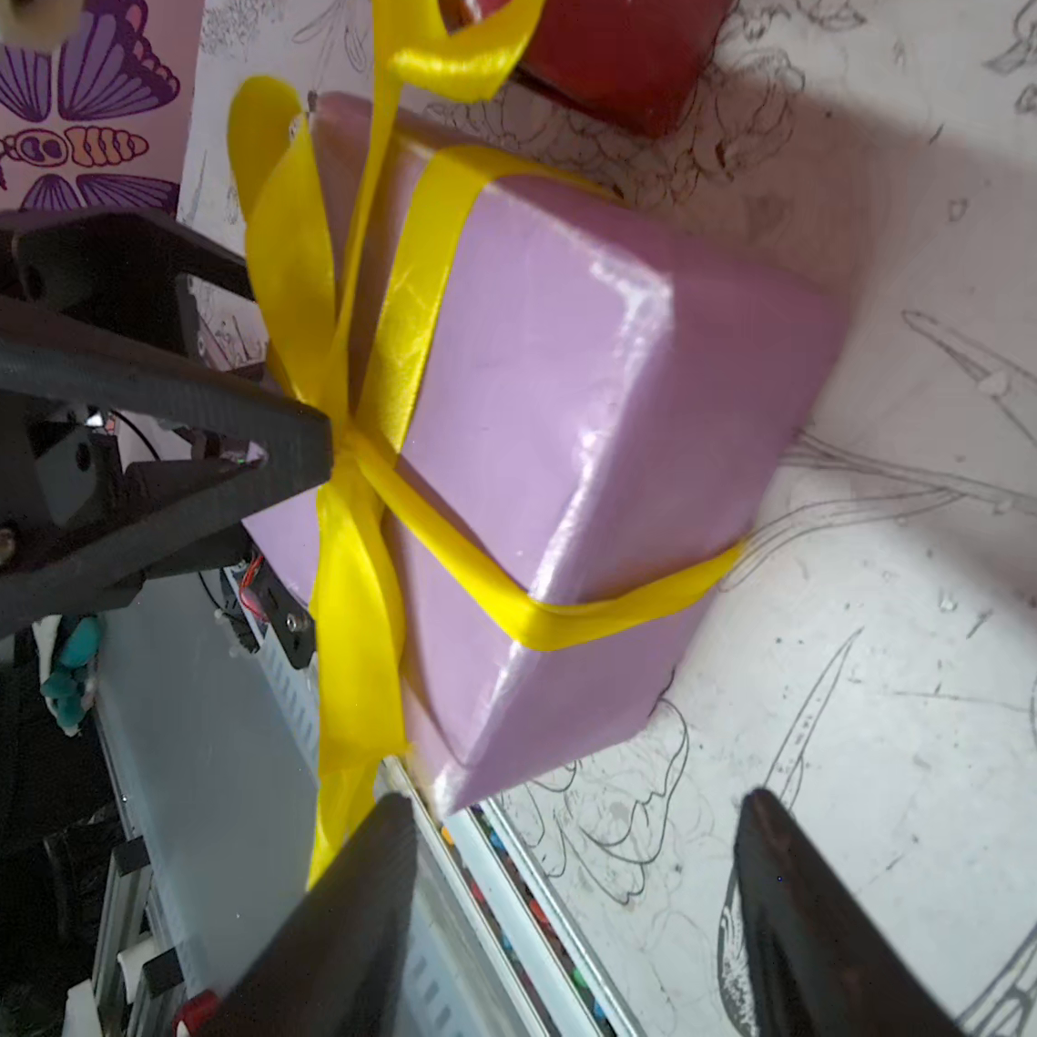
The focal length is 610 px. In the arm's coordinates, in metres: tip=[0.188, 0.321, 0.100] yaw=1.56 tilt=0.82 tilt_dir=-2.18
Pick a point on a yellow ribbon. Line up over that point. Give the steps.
Yellow ribbon: at (462, 64)
Going straight down, the gripper lands at: (805, 672)
Offset right in the picture ≈ -0.034 m
Offset up in the picture ≈ 0.124 m
Picture right, in the arm's axes = (cos(yaw), sin(yaw)) = (cos(1.56), sin(1.56)) = (0.011, 1.000)
Picture up, in the arm's axes = (-sin(yaw), cos(yaw)) = (-1.000, 0.011)
Move = offset right * picture right + offset up * picture up = -0.034 * (0.011, 1.000) + 0.124 * (-1.000, 0.011) = (-0.124, -0.033) m
Goal = tip + move = (0.188, 0.321) + (-0.124, -0.033) = (0.064, 0.288) m
Distance to move = sqrt((-0.124)^2 + (-0.033)^2) = 0.128 m
Lined up before moving (within 0.02 m)? 0.128 >= 0.02, so no
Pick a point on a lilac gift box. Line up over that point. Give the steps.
Lilac gift box: at (632, 360)
Going straight down, the gripper lands at: (805, 672)
Offset right in the picture ≈ -0.002 m
Offset up in the picture ≈ 0.069 m
Picture right, in the arm's axes = (cos(yaw), sin(yaw)) = (cos(1.56), sin(1.56)) = (0.011, 1.000)
Picture up, in the arm's axes = (-sin(yaw), cos(yaw)) = (-1.000, 0.011)
Move = offset right * picture right + offset up * picture up = -0.002 * (0.011, 1.000) + 0.069 * (-1.000, 0.011) = (-0.069, -0.001) m
Goal = tip + move = (0.188, 0.321) + (-0.069, -0.001) = (0.119, 0.320) m
Distance to move = sqrt((-0.069)^2 + (-0.001)^2) = 0.069 m
Lined up before moving (within 0.02 m)? 0.069 >= 0.02, so no
